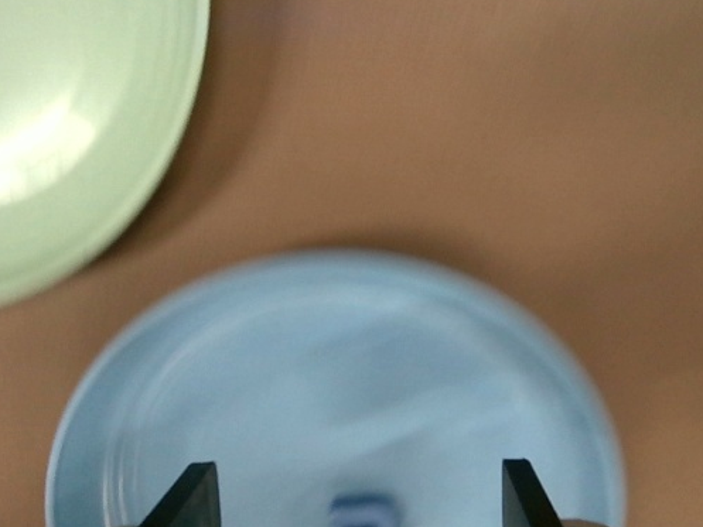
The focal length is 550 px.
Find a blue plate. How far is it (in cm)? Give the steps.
Pixel: (330, 375)
Endpoints: (58, 431), (611, 431)
Apparent size = 611 - 58 = 553 px
Physical size ≈ 17.8 cm
Distance from the camera = focal length · physical size / apparent size = 550 · 17.8 / 553 = 17.7 cm
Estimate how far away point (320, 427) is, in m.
0.193
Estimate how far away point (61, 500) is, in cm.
17.7
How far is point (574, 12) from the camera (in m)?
0.168
